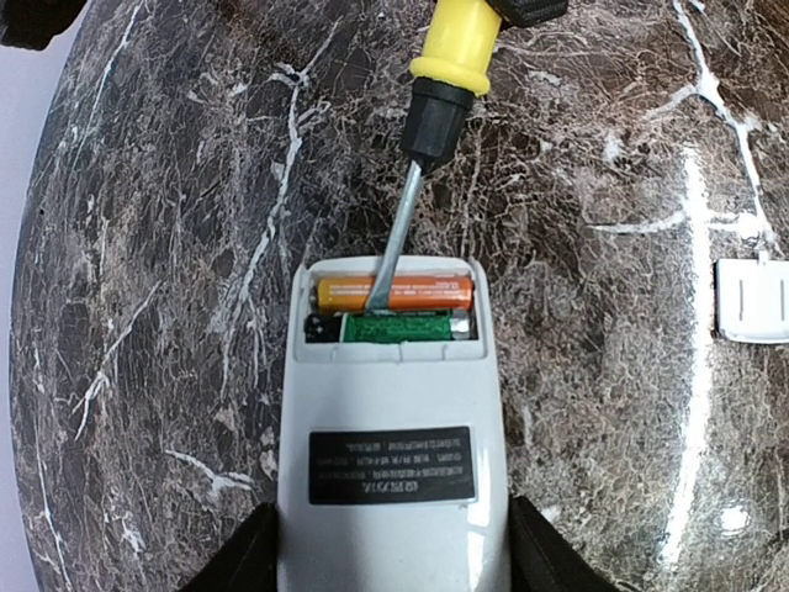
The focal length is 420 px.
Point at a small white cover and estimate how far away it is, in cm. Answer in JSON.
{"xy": [748, 300], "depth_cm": 13.3}
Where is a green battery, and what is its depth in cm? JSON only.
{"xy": [395, 327], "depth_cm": 10.8}
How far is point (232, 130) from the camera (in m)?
0.23
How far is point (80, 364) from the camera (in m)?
0.27
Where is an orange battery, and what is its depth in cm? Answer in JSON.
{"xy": [432, 295], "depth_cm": 11.3}
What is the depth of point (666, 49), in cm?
15.2
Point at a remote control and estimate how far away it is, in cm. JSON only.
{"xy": [390, 407], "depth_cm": 9.5}
